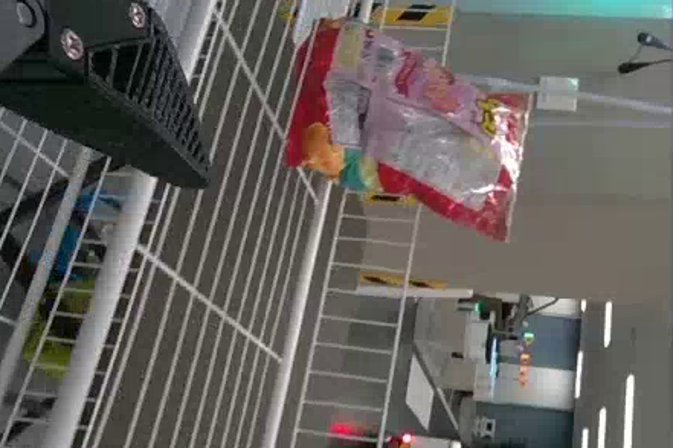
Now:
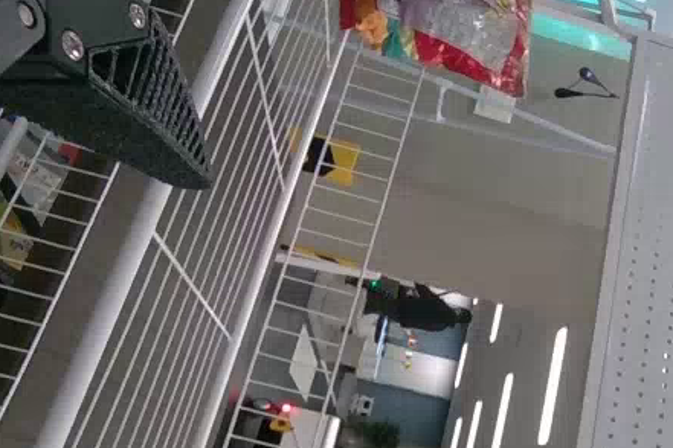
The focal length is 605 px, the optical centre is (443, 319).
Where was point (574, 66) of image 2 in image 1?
[632, 34]
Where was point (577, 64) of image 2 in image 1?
[635, 31]
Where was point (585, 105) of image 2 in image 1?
[653, 74]
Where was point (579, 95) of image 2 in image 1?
[645, 65]
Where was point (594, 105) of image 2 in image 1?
[662, 72]
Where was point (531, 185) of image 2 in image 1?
[609, 169]
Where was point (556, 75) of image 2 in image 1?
[615, 50]
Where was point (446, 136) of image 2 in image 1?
hidden
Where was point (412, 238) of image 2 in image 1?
[496, 247]
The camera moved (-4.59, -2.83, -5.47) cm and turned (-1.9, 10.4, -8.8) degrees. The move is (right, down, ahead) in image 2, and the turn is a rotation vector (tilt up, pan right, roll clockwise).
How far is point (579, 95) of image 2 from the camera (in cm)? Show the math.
In image 1: (645, 65)
Lens distortion: small
With the camera's turn undone = (645, 65) rotated by (1.9, -10.4, 8.8) degrees = (567, 79)
Shift in y = 79 - 95 = -16 px
Pixels from centre = 79 - 319 = -240 px
Depth = (focal length * move down - pixels from centre * move ahead) / shift = (605 * (-2.83) - (-240) * (-5.47)) / (-16) = (-1712.15 - 1312.8) / (-16) = -3024.95 / (-16) = 189.1 cm
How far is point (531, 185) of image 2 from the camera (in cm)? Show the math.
In image 1: (609, 169)
Lens distortion: small
With the camera's turn undone = (609, 169) rotated by (1.9, -10.4, 8.8) degrees = (518, 172)
Shift in x = 518 - 531 = -13 px
Pixels from centre = 518 - 443 = 75 px
Depth = (focal length * move right - pixels from centre * move ahead) / shift = (605 * (-4.59) - 75 * (-5.47)) / (-13) = (-2776.95 - (-410.25)) / (-13) = -2366.7 / (-13) = 182.1 cm
